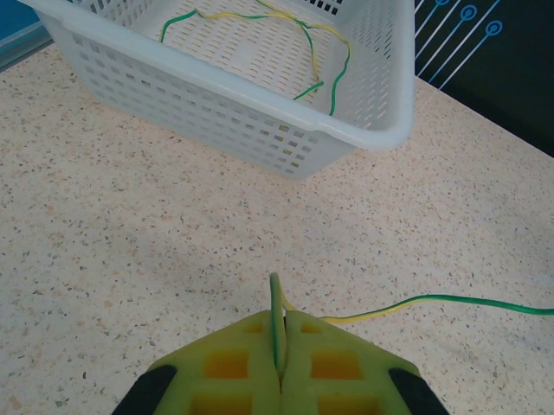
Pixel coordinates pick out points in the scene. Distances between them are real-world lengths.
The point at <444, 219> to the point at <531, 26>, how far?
26.8 cm
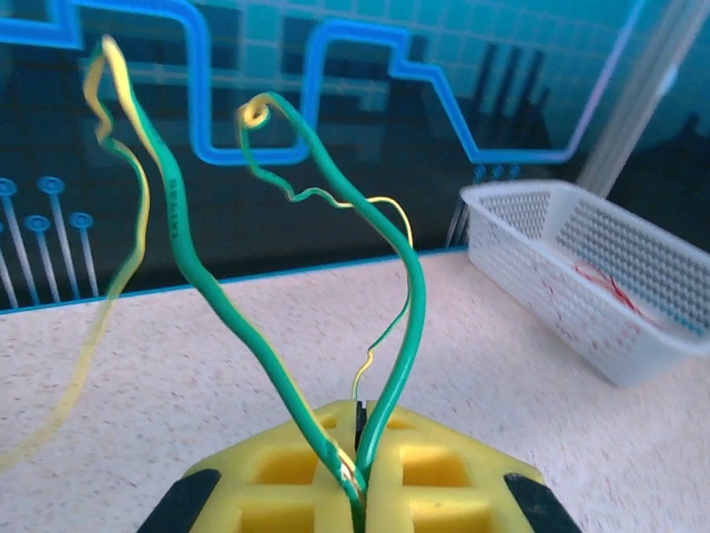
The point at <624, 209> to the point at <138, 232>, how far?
74.7 cm
